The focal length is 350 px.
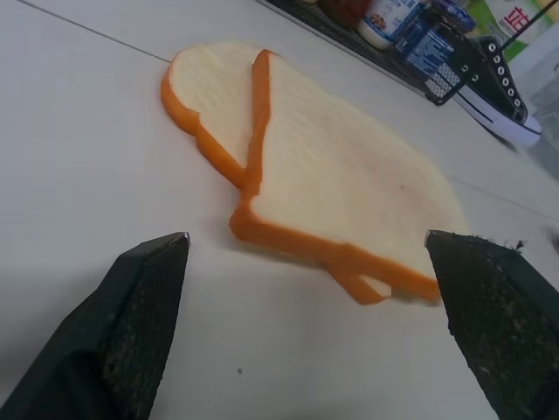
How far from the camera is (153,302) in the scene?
7.5 cm

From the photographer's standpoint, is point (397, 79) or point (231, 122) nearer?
point (231, 122)

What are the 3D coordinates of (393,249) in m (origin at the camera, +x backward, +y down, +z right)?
(-0.154, 0.017, 0.051)

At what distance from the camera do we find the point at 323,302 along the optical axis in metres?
0.15

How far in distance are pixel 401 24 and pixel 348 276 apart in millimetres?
408

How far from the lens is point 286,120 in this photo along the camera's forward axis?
0.17 meters

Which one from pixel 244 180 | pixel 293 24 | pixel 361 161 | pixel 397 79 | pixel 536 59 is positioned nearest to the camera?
pixel 244 180

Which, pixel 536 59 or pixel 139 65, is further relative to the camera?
pixel 536 59

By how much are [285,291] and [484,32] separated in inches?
26.56

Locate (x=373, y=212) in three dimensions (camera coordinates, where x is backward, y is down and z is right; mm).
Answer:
(-164, 0, 45)

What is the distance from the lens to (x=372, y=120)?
0.809 ft

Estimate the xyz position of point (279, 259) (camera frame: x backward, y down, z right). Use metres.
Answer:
(-0.147, 0.020, 0.000)

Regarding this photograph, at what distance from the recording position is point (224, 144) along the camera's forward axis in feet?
0.49

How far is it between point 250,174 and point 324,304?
64 mm

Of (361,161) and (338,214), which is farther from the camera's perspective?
(361,161)

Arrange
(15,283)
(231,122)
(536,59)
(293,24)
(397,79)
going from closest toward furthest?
(15,283) → (231,122) → (293,24) → (397,79) → (536,59)

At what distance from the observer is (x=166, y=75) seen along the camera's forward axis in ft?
0.54

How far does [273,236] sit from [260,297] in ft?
0.08

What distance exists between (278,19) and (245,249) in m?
0.29

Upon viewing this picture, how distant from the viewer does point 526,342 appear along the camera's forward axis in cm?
6.3

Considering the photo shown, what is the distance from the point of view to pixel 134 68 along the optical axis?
16.4 cm

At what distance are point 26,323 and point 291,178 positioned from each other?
0.10m

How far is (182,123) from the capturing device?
153 millimetres
